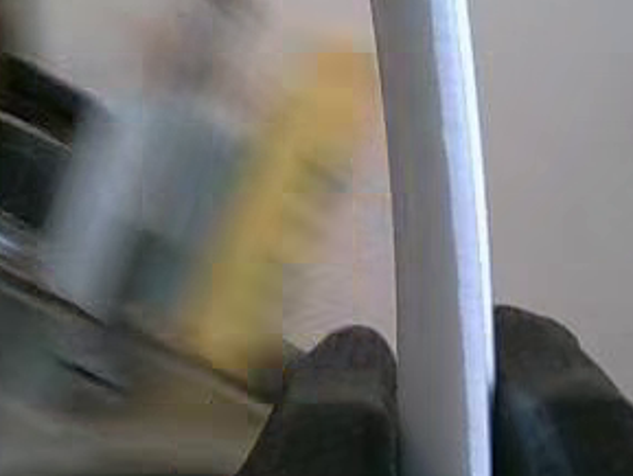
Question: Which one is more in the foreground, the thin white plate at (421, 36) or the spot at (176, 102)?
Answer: The thin white plate at (421, 36) is nearer.

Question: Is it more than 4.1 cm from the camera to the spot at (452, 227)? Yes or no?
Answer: Yes

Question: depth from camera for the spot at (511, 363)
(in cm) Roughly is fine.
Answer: About 8 cm.

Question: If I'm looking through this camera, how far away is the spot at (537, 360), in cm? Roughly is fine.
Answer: I'd say 8 cm.

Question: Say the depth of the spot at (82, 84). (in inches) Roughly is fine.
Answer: Roughly 21 in from the viewpoint.

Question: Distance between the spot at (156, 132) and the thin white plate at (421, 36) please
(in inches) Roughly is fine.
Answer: Best guess: 16 in.

